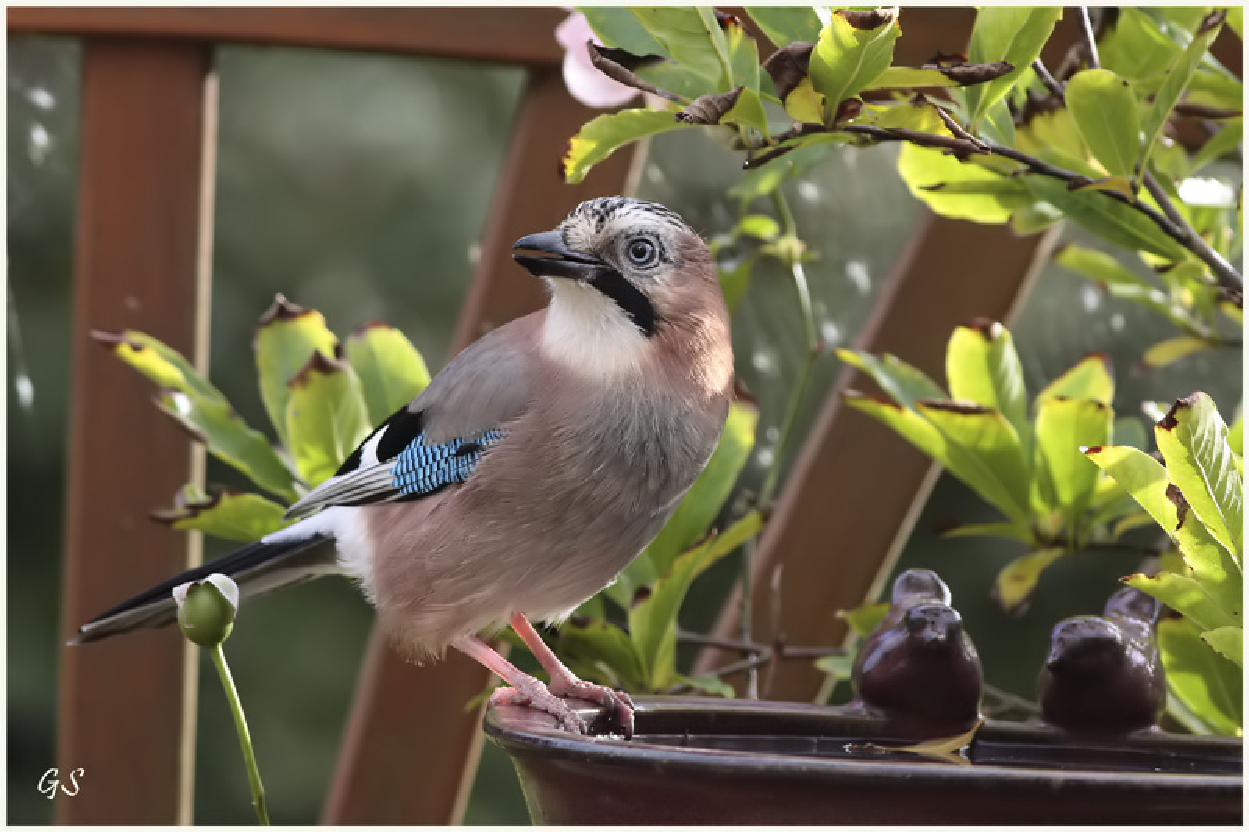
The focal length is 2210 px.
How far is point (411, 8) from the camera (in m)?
1.125
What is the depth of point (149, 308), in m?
1.127
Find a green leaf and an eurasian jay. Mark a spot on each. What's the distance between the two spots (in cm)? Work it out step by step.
Green leaf: at (942, 450), depth ≈ 90.1 cm
Eurasian jay: at (522, 459), depth ≈ 83.8 cm
Gap across the image ≈ 16.8 cm
Depth gap = 90.1 - 83.8 = 6.3 cm
Distance = sqrt(gap across the image^2 + depth gap^2) = sqrt(16.8^2 + 6.3^2) = 17.9 cm
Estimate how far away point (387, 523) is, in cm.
89.9
